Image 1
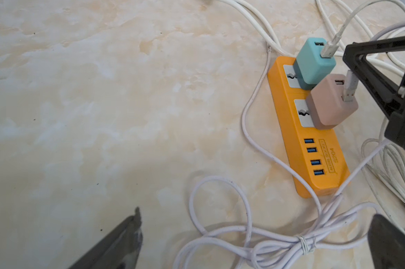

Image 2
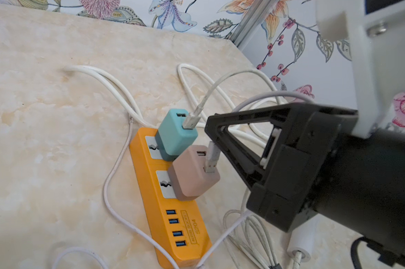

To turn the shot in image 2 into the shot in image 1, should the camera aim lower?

yes

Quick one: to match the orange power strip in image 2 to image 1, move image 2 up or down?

up

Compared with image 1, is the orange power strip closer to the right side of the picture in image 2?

no

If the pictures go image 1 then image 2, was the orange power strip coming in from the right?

yes

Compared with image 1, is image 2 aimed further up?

yes

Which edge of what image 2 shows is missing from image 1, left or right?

right

